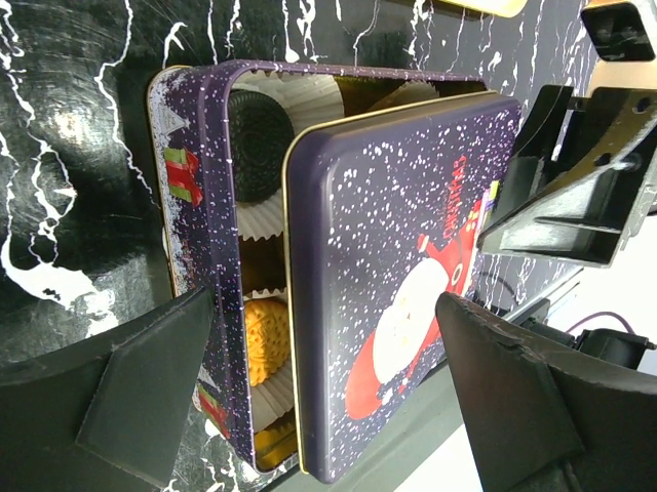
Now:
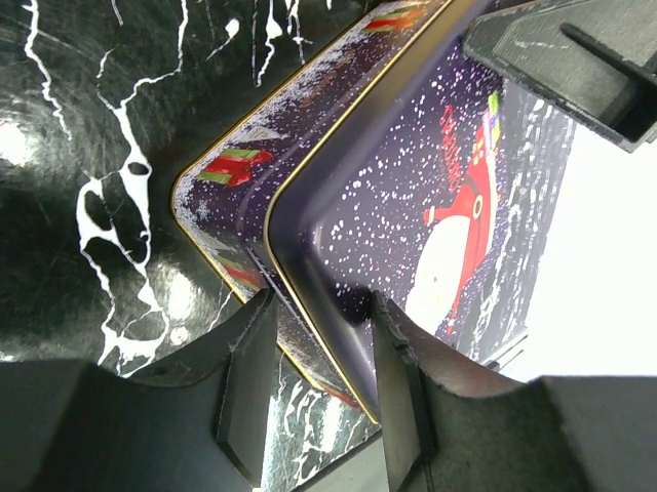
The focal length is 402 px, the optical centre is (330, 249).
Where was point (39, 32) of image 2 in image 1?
[120, 122]
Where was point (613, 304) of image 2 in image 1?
out of view
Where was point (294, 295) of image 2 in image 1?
moved
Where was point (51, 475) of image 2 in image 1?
on the gripper
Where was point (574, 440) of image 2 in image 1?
on the gripper
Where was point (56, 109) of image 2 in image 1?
[139, 173]
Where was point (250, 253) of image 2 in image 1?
moved
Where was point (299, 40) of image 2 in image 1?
[315, 58]
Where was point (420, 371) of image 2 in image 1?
on the gripper
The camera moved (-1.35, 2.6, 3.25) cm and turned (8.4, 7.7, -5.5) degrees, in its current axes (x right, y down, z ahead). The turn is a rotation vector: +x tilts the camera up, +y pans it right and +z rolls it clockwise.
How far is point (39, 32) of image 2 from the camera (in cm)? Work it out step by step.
Same point in image 1: (120, 122)
Lens distortion: small
Without the rotation = (120, 122) rotated by (-8.4, -7.7, 5.5) degrees = (67, 154)
Shift in y = 154 - 32 = 122 px
Pixels from centre = 154 - 249 = -95 px
Depth = (focal length * move down - pixels from centre * move ahead) / shift = (402 * 2.6 - (-95) * 3.25) / 122 = (1045.2 - (-308.75)) / 122 = 1353.95 / 122 = 11.1 cm
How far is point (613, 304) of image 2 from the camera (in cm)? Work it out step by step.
Same point in image 1: out of view, so can't triangulate
Estimated depth ~ 68.8 cm
